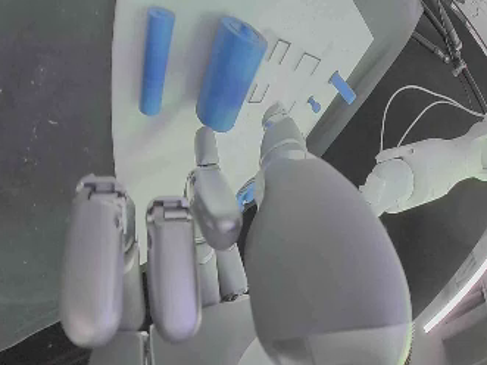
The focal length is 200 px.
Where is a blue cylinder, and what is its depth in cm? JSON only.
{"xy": [237, 49], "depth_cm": 10.1}
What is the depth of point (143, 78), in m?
0.094
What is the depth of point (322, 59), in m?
0.229
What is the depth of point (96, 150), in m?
0.116
